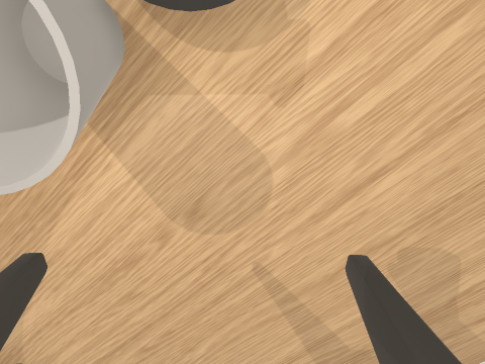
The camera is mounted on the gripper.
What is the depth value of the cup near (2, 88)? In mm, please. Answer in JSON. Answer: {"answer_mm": 144}
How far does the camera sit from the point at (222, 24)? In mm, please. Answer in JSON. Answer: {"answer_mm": 174}
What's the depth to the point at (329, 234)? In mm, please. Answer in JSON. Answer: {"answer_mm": 255}
